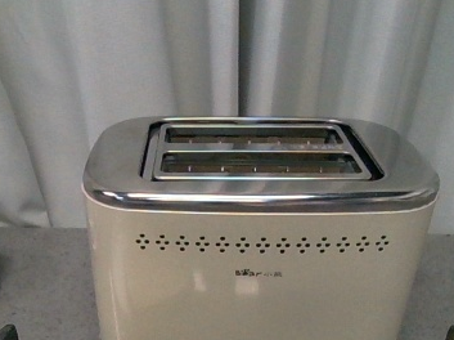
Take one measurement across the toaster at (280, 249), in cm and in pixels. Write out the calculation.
Physical span ≈ 23.0 cm
Opposite edges: (90, 249), (421, 249)
Span in pixels = 421 − 90 = 331 px
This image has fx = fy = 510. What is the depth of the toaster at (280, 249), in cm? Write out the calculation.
Depth = focal length × physical span ÷ span in pixels = 510 × 23.0 ÷ 331 = 35.4 cm
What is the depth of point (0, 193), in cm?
60.3
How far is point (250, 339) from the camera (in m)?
0.382
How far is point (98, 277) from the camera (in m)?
0.384
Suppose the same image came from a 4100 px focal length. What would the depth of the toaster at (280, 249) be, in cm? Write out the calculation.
Depth = focal length × physical span ÷ span in pixels = 4100 × 23.0 ÷ 331 = 284.9 cm
